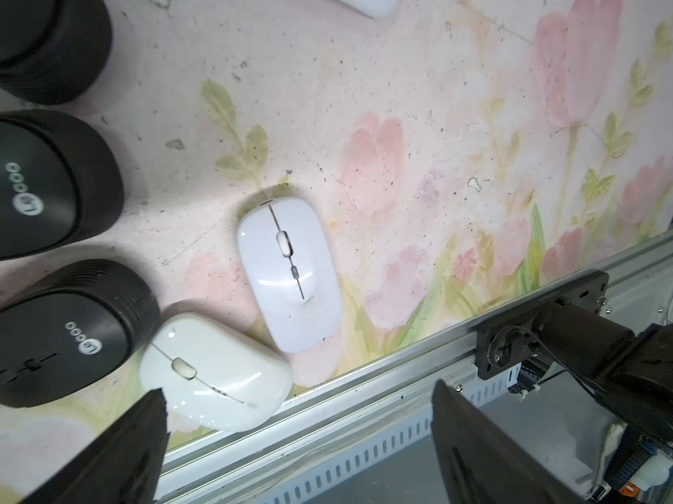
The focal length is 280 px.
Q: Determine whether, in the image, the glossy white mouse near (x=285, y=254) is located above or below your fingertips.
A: above
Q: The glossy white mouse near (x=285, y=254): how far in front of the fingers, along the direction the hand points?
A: 95 mm
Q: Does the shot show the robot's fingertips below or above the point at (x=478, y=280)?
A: below
